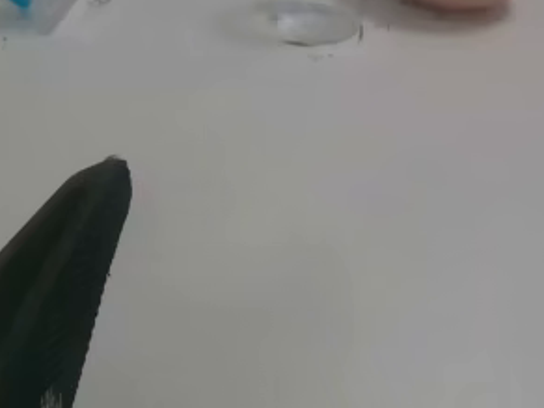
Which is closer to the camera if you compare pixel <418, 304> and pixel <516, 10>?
pixel <418, 304>
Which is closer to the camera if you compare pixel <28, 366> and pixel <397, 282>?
pixel <28, 366>
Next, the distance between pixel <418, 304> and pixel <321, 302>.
4.4 centimetres
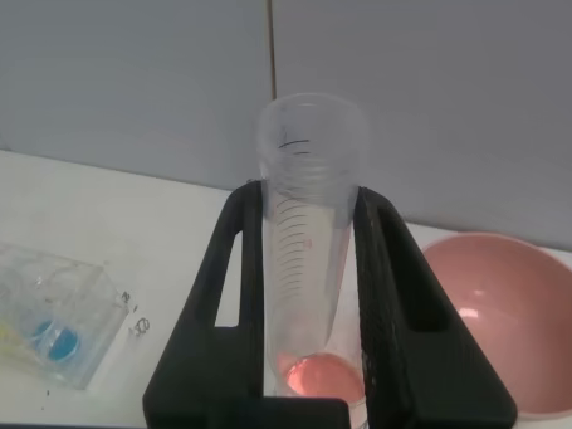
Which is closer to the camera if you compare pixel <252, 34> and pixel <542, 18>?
pixel <542, 18>
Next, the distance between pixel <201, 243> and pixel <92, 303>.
12.6 centimetres
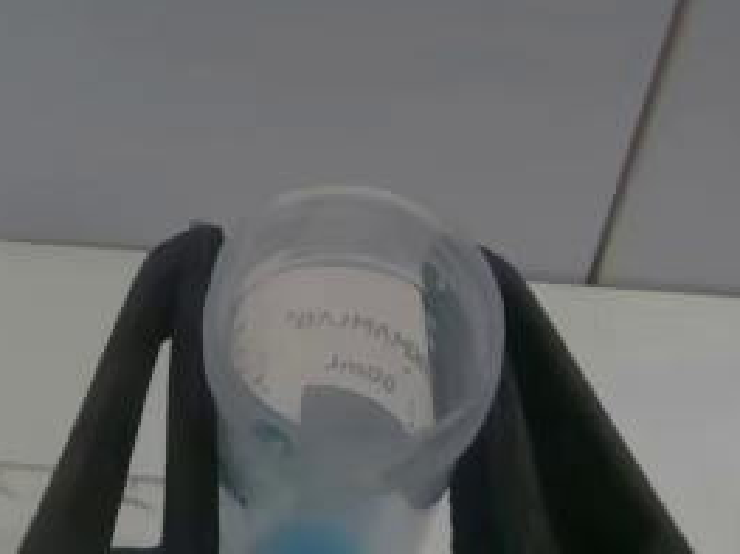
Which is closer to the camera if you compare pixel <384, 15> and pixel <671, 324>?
pixel <384, 15>
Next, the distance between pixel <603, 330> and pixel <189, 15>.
21.5 centimetres
